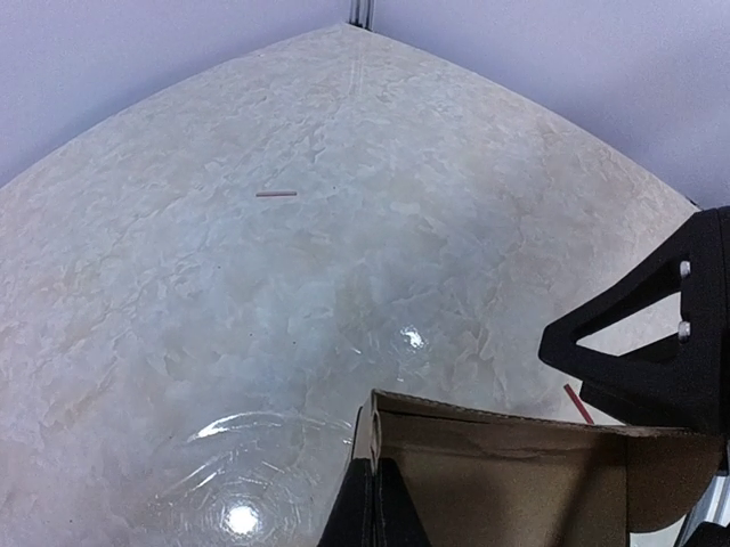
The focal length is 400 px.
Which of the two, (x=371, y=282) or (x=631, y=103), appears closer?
(x=371, y=282)

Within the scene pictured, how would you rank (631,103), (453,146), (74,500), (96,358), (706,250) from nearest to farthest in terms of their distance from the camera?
(706,250)
(74,500)
(96,358)
(453,146)
(631,103)

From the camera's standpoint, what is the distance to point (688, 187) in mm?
448

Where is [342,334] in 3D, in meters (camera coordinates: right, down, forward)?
(-0.016, 0.040, 0.266)

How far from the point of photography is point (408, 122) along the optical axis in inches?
16.74

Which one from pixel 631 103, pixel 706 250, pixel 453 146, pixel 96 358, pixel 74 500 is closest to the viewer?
pixel 706 250

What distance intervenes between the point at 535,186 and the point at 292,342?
284 millimetres

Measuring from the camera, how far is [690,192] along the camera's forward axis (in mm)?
449

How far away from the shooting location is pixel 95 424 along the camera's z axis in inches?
8.20

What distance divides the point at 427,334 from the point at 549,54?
480mm

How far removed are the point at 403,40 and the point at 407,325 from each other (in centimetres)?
60.3

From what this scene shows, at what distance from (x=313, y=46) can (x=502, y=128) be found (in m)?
0.315

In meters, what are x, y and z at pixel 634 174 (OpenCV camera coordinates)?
(0.339, -0.125, 0.421)

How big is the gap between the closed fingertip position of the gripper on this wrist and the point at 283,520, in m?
0.139

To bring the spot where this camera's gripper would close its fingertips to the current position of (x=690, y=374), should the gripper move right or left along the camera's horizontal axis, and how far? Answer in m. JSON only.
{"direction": "right", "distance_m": 0.088}

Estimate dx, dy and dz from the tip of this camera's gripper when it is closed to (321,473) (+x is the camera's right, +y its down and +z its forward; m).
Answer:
(-0.027, 0.063, 0.117)

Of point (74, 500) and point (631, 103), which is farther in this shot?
point (631, 103)

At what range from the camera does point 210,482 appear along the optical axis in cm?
20.0

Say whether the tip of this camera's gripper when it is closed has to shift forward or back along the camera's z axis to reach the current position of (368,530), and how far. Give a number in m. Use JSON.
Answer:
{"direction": "back", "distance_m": 0.027}

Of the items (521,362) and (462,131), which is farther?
(462,131)

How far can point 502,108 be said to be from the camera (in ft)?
1.541

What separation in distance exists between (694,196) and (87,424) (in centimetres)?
73.9

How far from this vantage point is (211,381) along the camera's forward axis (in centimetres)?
23.7

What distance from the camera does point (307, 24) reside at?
59.2 centimetres

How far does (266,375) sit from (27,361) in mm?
193

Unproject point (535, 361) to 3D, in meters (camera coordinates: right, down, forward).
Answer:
(0.119, 0.062, 0.263)

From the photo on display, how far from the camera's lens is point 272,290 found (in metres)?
0.282
